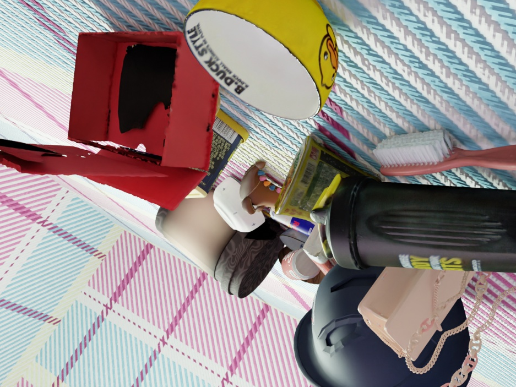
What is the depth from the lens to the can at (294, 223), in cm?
87.7
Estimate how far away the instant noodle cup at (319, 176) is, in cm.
59.2
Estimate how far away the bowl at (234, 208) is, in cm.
91.1
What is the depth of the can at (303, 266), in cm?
89.8
